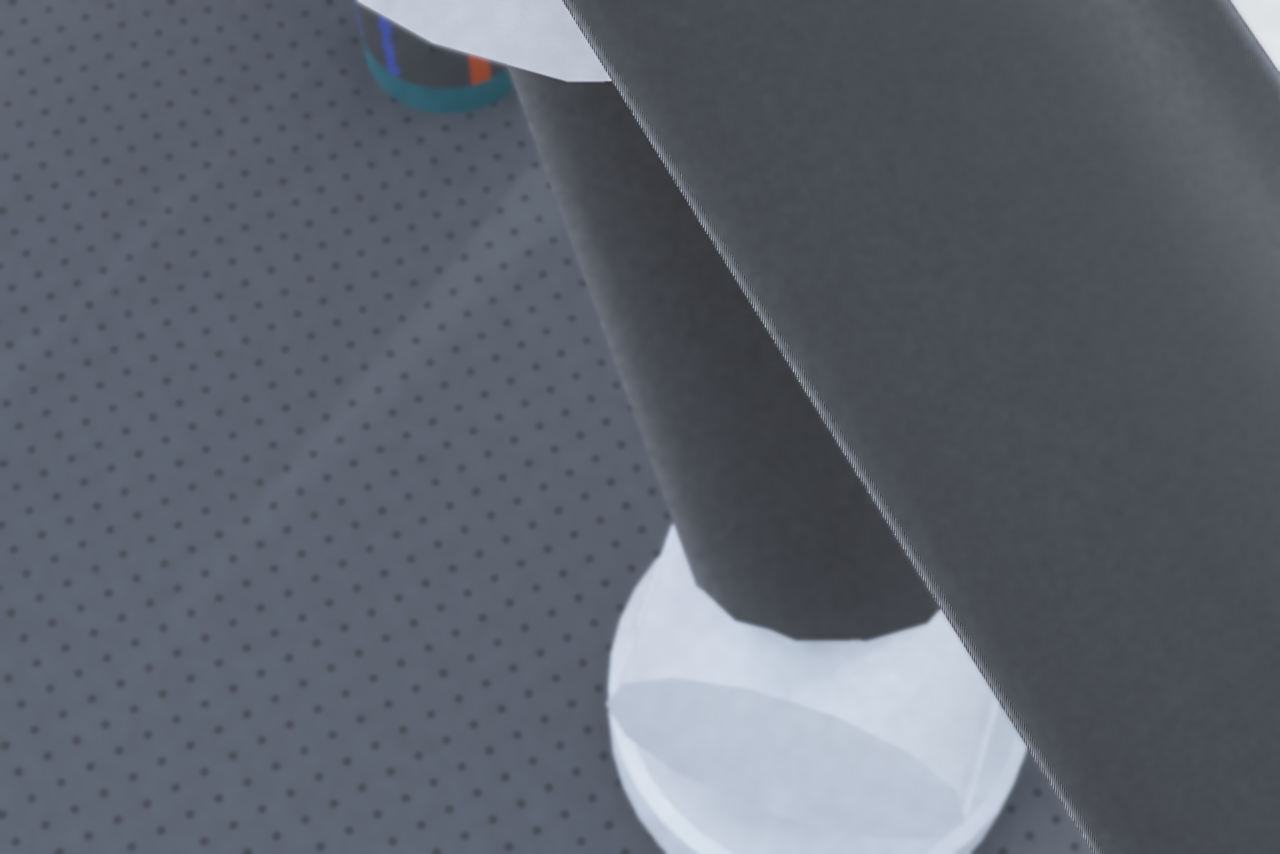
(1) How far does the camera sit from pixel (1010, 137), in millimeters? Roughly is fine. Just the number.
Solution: 258
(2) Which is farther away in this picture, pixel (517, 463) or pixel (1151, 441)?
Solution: pixel (517, 463)
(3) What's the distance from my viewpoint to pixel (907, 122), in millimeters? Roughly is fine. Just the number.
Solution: 261
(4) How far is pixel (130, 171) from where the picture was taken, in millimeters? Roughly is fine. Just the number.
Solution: 765
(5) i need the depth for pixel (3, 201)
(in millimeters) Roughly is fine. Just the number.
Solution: 760
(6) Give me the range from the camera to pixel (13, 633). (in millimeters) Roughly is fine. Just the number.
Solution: 695
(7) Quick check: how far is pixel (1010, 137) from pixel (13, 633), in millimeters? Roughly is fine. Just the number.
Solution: 503
